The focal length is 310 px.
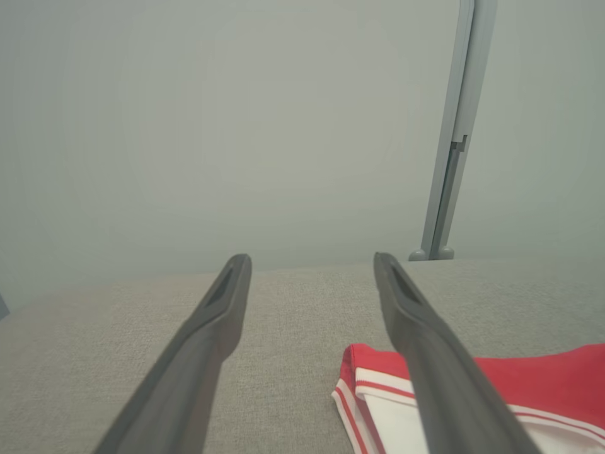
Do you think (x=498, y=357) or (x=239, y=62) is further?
(x=239, y=62)

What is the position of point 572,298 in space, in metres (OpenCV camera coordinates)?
(0.305, 0.080, 0.321)

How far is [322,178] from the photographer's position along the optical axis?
639 millimetres

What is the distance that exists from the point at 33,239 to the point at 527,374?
0.817 meters

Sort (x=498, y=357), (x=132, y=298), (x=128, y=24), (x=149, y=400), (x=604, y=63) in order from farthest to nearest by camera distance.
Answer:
(x=604, y=63)
(x=128, y=24)
(x=132, y=298)
(x=498, y=357)
(x=149, y=400)

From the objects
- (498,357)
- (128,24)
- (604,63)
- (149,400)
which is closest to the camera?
(149,400)

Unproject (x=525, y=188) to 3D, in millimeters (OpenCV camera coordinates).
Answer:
(521, -92, 690)

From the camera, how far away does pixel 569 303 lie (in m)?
0.312

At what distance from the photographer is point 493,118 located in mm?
630

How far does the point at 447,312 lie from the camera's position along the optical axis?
30.2 cm

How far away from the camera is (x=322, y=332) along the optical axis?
0.282 metres

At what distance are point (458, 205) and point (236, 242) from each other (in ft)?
1.681

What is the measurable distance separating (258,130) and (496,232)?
0.609 m

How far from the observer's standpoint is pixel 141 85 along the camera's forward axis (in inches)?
21.50

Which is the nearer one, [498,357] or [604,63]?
[498,357]

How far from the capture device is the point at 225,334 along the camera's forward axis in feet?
0.262

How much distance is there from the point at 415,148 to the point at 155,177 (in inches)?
20.52

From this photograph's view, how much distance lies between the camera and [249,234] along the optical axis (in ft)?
2.187

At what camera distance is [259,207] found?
0.647 m

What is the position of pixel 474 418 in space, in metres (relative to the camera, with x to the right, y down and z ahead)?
(0.032, 0.035, 0.053)

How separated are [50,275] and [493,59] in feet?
3.295

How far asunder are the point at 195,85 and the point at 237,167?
0.516 ft

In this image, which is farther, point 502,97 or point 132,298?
point 502,97
